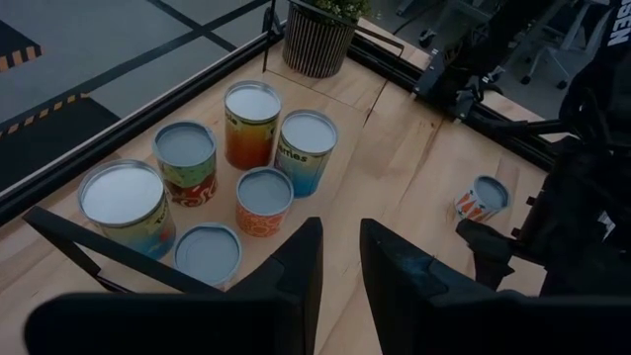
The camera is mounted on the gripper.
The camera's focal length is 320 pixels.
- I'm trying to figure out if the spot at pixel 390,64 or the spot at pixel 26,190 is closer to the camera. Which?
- the spot at pixel 26,190
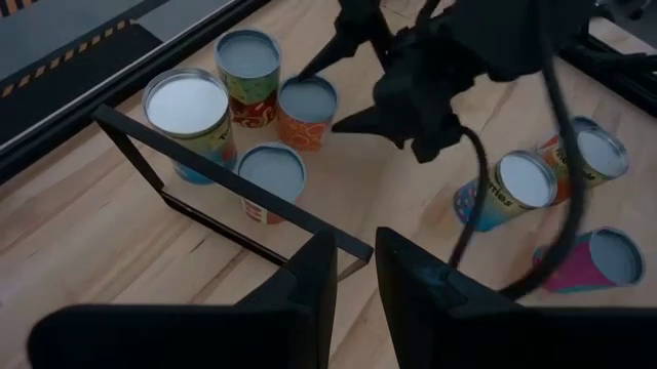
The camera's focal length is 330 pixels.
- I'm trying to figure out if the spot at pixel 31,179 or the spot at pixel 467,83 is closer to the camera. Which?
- the spot at pixel 467,83
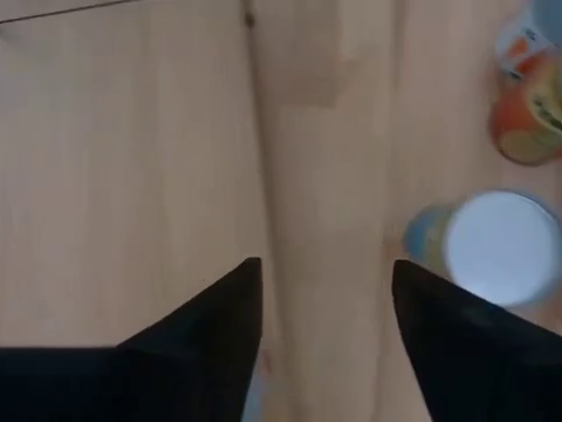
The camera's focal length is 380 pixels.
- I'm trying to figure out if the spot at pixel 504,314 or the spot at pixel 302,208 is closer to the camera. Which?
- the spot at pixel 504,314
